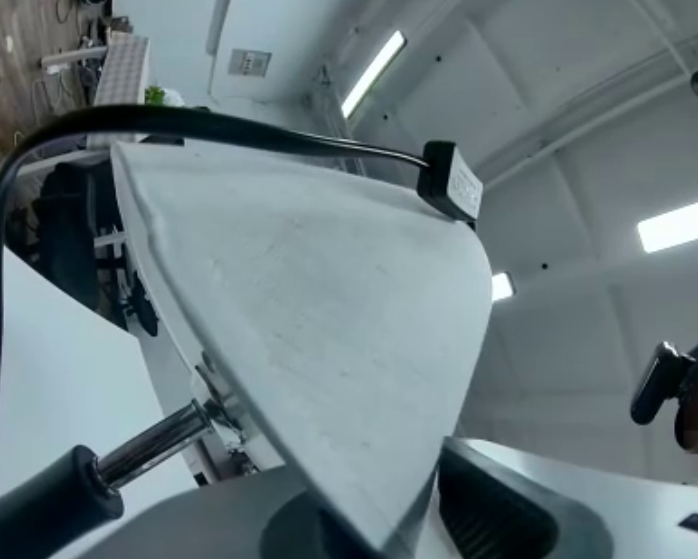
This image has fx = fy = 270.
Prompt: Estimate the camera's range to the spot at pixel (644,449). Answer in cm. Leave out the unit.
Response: 141

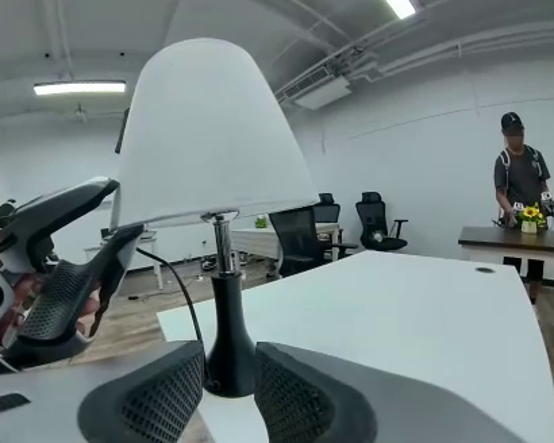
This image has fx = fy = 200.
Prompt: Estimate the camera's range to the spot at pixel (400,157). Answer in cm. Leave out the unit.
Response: 288

